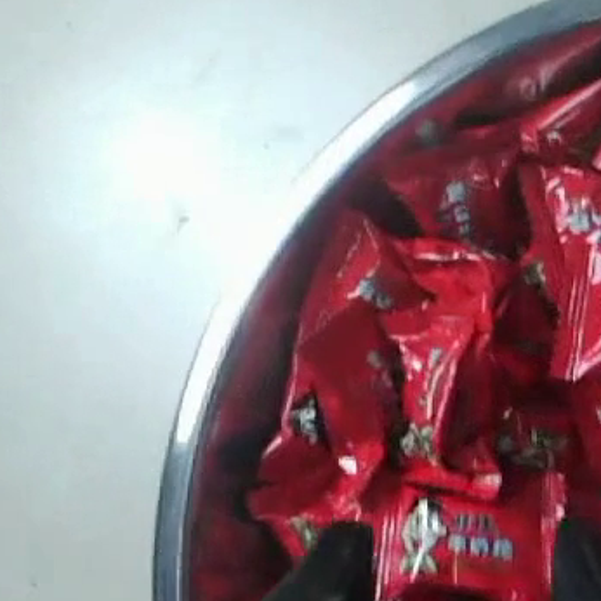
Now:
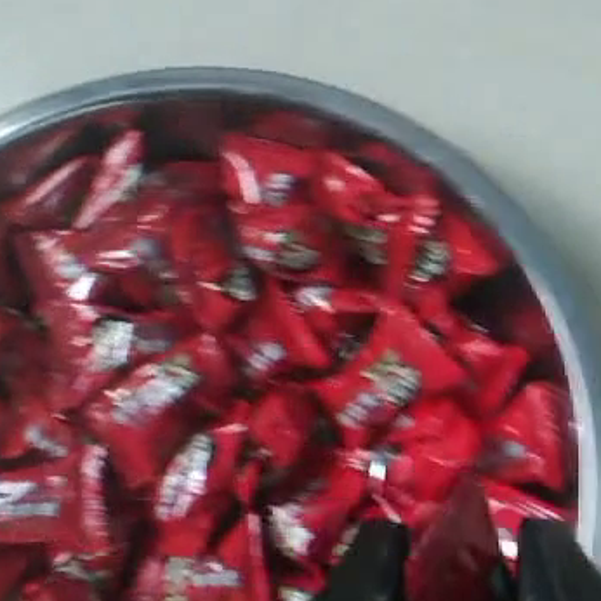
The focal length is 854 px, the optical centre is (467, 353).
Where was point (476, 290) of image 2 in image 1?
out of view
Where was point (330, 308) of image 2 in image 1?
out of view
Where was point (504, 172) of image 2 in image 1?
out of view
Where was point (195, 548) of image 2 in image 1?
out of view
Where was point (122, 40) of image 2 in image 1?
out of view
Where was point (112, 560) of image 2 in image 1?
out of view
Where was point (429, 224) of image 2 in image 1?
out of view
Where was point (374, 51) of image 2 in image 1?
out of view
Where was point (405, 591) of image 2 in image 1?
on the gripper
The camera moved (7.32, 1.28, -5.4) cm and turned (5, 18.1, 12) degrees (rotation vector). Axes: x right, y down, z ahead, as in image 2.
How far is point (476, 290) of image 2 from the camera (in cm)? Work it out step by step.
In image 1: out of view, so can't triangulate
Estimated depth ~ 24.2 cm
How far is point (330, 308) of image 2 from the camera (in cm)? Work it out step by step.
In image 1: out of view, so can't triangulate
Estimated depth ~ 24.2 cm
